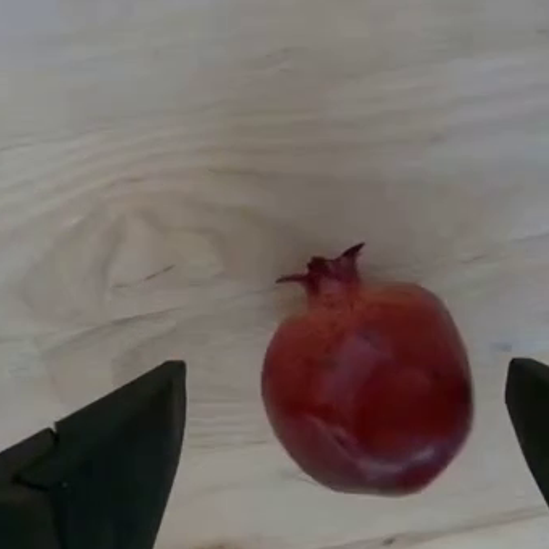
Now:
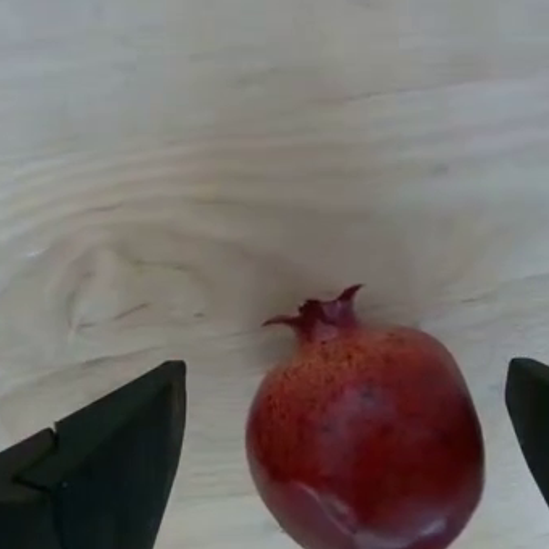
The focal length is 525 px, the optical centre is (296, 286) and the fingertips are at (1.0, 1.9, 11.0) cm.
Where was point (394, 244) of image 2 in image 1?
[397, 207]
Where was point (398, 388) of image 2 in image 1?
[397, 339]
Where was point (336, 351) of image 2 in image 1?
[341, 305]
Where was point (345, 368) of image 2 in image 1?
[350, 322]
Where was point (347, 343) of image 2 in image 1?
[352, 298]
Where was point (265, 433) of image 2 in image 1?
[277, 372]
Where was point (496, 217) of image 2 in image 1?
[489, 181]
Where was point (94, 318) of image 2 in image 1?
[127, 279]
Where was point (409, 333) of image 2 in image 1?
[410, 289]
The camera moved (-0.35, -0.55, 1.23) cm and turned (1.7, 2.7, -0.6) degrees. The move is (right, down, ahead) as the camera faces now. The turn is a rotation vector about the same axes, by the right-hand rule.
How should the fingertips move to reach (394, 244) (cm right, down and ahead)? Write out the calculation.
Match in image 1: (397, 207)
Lens distortion: small
Without the rotation = (397, 207) rotated by (-1.7, -2.7, 0.6) degrees = (372, 224)
Shift in x = 372 − 394 = -22 px
Pixels from centre = 372 − 296 = 76 px
Depth = (focal length × move right − pixels from centre × move ahead) / shift = (525 × (-0.35) − 76 × 1.23) / (-22) = (-183.75 − 93.48) / (-22) = -277.23 / (-22) = 12.6 cm
Right of the camera = (x − centre x) × depth / focal length = (394 − 296) × 12.6 / 525 = 2.4 cm
Down from the camera = (y − centre y) × depth / focal length = (244 − 286) × 12.6 / 525 = -1.0 cm
From the fingertips = (right, down, depth) − fingertips = (2.4, -1.0, 12.6) − (1.0, 1.9, 11.0) = (1.4, -2.9, 1.6) cm
Between the fingers? no
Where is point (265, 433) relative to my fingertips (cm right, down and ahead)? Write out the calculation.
Match in image 1: (277, 372)
Lens distortion: small
Without the rotation = (277, 372) rotated by (-1.7, -2.7, 0.6) degrees = (251, 388)
Shift in y = 388 − 433 = -45 px
Pixels from centre = 388 − 286 = 102 px
Depth = (focal length × move down − pixels from centre × move ahead) / shift = (525 × (-0.55) − 102 × 1.23) / (-45) = (-288.75 − 125.46) / (-45) = -414.21 / (-45) = 9.2 cm
Right of the camera = (x − centre x) × depth / focal length = (265 − 296) × 9.2 / 525 = -0.5 cm
Down from the camera = (y − centre y) × depth / focal length = (433 − 286) × 9.2 / 525 = 2.6 cm
From the fingertips = (right, down, depth) − fingertips = (-0.5, 2.6, 9.2) − (1.0, 1.9, 11.0) = (-1.5, 0.7, -1.8) cm
Between the fingers? yes
